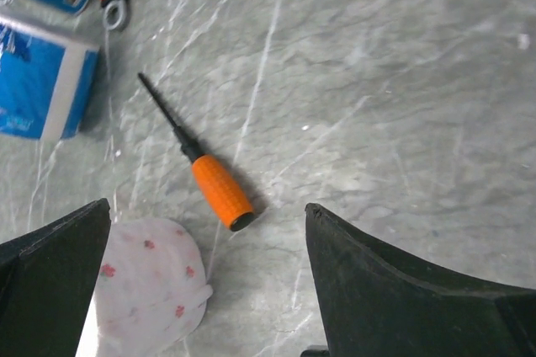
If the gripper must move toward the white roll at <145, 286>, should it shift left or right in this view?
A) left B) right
A) left
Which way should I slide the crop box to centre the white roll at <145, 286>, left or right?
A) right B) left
B) left
